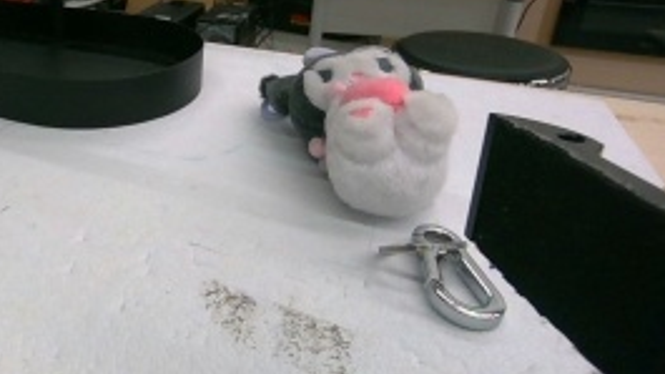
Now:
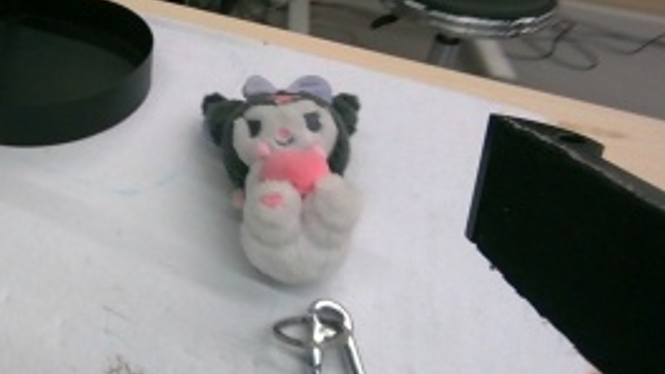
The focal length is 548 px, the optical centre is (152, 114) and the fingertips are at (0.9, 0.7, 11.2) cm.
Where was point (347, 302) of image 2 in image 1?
[451, 228]
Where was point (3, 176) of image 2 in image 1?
[64, 150]
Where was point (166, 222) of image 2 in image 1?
[241, 179]
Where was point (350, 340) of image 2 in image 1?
[463, 258]
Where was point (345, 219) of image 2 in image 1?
[442, 126]
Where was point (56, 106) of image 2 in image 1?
[113, 86]
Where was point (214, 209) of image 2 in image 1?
[289, 169]
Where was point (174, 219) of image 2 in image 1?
[249, 177]
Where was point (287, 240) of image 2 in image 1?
[384, 152]
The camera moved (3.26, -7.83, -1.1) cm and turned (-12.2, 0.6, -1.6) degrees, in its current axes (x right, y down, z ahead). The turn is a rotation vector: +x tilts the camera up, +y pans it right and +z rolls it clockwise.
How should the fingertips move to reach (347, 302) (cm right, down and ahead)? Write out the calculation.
Same point in image 1: (451, 228)
Lens distortion: small
With the camera's turn undone = (451, 228) rotated by (12.2, -0.6, 1.6) degrees = (435, 117)
Parallax in y = 117 - 302 = -185 px
Pixels from centre = 117 - 114 = 3 px
Depth = (focal length × move down - pixels from centre × move ahead) / parallax = (548 × (-7.83) - 3 × (-1.1)) / (-185) = (-4290.84 - (-3.3)) / (-185) = -4287.54 / (-185) = 23.2 cm
Right of the camera = (x - centre x) × depth / focal length = (347 - 152) × 23.2 / 548 = 8.3 cm
Down from the camera = (y - centre y) × depth / focal length = (302 - 114) × 23.2 / 548 = 8.0 cm
Offset = (right, down, depth) - fingertips = (8.3, 8.0, 23.2) - (0.9, 0.7, 11.2) = (7.4, 7.3, 12.0) cm
Between the fingers? no
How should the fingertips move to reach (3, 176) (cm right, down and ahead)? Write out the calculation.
Same point in image 1: (64, 150)
Lens distortion: small
With the camera's turn undone = (64, 150) rotated by (12.2, -0.6, 1.6) degrees = (58, 30)
Parallax in y = 30 - 176 = -146 px
Pixels from centre = 30 - 114 = -84 px
Depth = (focal length × move down - pixels from centre × move ahead) / parallax = (548 × (-7.83) - (-84) × (-1.1)) / (-146) = (-4290.84 - 92.4) / (-146) = -4383.24 / (-146) = 30.0 cm
Right of the camera = (x - centre x) × depth / focal length = (3 - 152) × 30.0 / 548 = -8.2 cm
Down from the camera = (y - centre y) × depth / focal length = (176 - 114) × 30.0 / 548 = 3.4 cm
Offset = (right, down, depth) - fingertips = (-8.2, 3.4, 30.0) - (0.9, 0.7, 11.2) = (-9.1, 2.7, 18.8) cm
Between the fingers? no
